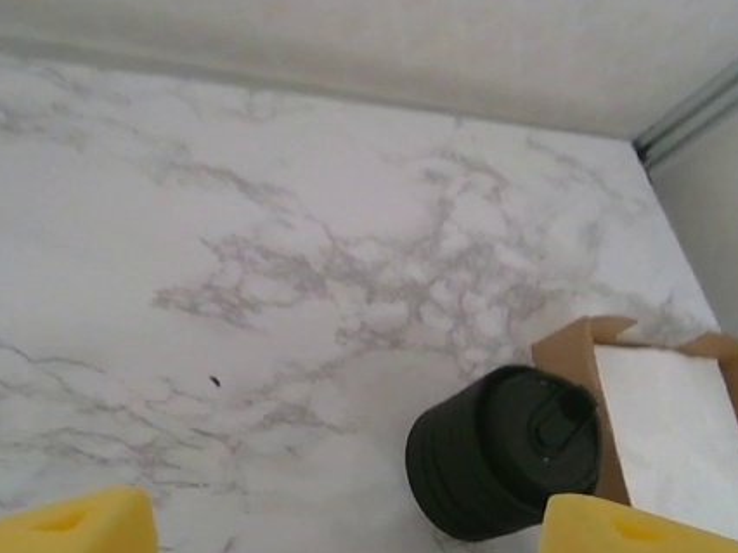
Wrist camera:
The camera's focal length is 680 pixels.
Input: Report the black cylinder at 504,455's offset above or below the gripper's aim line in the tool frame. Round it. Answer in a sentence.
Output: It's 17 cm down in the gripper's frame.
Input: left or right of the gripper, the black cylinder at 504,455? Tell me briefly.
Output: Right, that's it.
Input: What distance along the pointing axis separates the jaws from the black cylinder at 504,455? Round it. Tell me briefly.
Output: 21 cm more.
